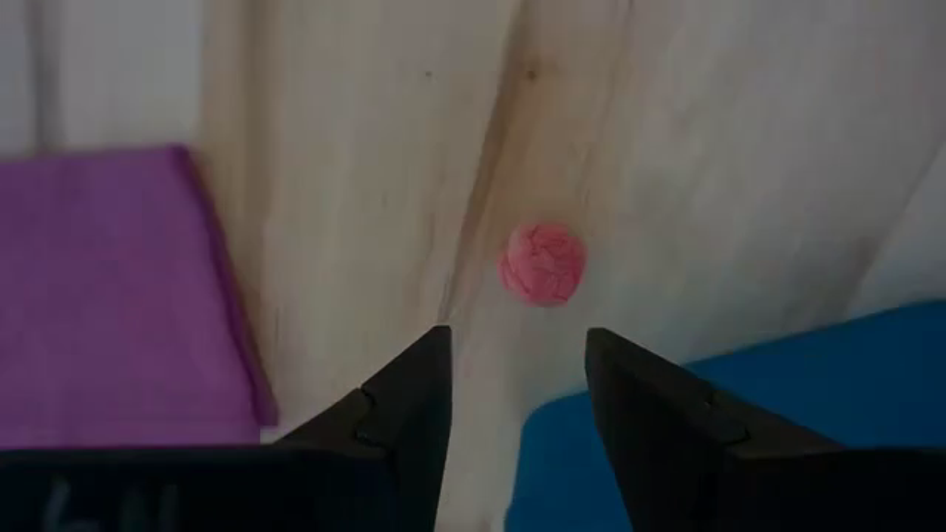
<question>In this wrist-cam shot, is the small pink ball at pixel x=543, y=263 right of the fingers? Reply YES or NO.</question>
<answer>YES</answer>
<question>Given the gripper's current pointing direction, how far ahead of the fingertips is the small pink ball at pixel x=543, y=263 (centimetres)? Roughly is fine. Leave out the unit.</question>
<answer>5</answer>
